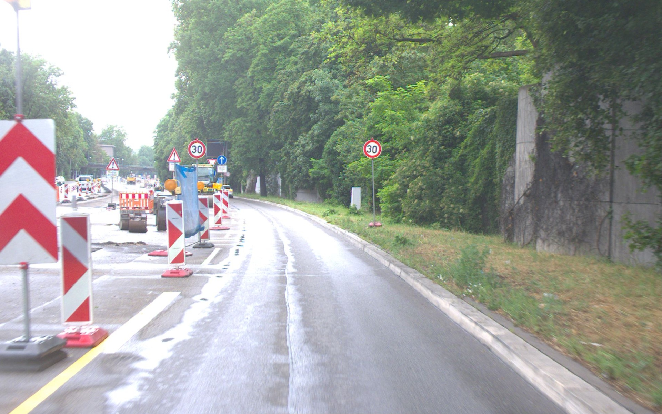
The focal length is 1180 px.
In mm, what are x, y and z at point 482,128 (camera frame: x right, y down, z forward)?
(5376, -2561, 41228)

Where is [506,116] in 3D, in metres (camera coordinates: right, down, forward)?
(6.00, -2.89, 39.92)

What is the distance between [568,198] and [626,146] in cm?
187

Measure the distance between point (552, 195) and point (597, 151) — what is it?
190 centimetres

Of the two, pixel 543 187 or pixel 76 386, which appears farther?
pixel 543 187

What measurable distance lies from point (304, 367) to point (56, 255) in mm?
2271

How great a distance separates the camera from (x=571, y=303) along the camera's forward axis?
13476mm

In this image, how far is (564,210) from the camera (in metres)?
25.9

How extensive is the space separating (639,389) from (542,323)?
354 cm

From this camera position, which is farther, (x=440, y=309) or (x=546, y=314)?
(x=440, y=309)

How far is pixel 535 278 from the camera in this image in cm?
1711

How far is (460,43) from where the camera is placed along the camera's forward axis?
118ft

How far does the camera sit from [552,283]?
51.8 ft

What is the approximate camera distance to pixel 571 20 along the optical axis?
19547 millimetres

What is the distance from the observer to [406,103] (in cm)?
4557

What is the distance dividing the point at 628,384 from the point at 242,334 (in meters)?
4.96

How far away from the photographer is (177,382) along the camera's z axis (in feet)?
30.4

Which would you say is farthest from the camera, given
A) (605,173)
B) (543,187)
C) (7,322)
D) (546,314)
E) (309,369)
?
(543,187)

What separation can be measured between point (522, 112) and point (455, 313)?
73.0 feet

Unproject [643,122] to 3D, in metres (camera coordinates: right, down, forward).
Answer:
(6.20, -1.57, 23.24)

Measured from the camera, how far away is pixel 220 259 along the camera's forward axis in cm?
2409

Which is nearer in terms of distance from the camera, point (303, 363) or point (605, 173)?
point (303, 363)

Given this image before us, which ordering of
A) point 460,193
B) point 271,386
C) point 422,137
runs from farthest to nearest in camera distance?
1. point 422,137
2. point 460,193
3. point 271,386
